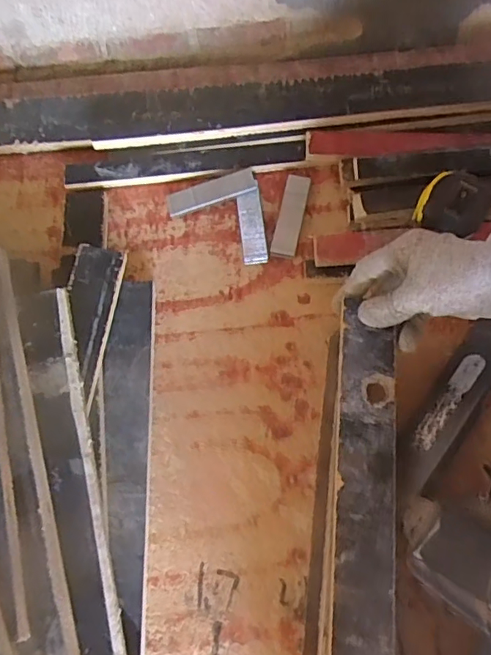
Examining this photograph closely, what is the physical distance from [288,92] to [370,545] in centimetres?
50.5

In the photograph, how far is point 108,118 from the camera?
0.615m

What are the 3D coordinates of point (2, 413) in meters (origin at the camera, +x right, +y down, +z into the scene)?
(-0.204, 0.072, 0.438)

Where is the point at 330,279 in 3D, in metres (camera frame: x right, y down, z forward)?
(0.089, -0.050, 0.547)

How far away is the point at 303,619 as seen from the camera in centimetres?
45.9

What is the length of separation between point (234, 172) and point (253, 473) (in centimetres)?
32.8

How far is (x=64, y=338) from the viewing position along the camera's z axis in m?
0.481

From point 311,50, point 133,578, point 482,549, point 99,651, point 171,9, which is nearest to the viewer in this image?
point 482,549

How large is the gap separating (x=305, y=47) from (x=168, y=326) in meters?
0.426

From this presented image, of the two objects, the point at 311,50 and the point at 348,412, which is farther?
the point at 311,50

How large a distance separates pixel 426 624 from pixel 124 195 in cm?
52.7

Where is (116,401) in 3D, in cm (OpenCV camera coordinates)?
(-12.3, 7.1, 50.0)

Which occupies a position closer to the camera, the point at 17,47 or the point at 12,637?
the point at 12,637

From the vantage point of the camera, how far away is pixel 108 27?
0.626m

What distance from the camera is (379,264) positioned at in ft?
1.491

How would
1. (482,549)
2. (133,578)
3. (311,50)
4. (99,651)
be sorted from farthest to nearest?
1. (311,50)
2. (133,578)
3. (99,651)
4. (482,549)

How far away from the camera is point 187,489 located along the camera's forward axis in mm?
494

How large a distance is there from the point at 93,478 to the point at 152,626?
14.4 cm

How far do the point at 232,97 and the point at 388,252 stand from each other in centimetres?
30.7

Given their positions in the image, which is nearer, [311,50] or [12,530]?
[12,530]

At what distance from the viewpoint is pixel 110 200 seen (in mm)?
592

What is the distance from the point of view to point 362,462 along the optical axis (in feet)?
1.410

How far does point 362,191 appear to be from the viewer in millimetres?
578
